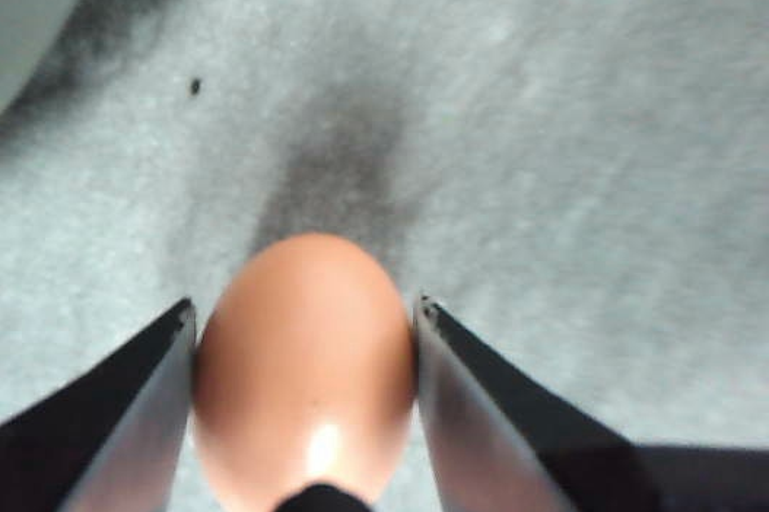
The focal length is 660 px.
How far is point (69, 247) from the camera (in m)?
0.158
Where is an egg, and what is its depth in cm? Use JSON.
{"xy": [304, 394], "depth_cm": 10.6}
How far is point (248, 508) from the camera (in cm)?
10.9
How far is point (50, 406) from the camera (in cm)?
8.6
